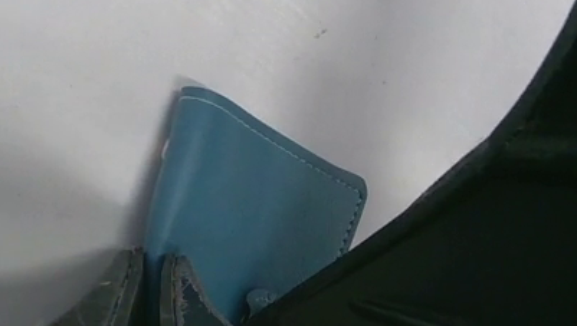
please estimate depth for the spot at (238, 28)
Round it. 17 cm
From where this photo was taken, how far away is the spot at (420, 250)? Round it. 14 cm
How much distance lies between the spot at (135, 20) and the spot at (420, 250), point to point? Round it. 8 cm
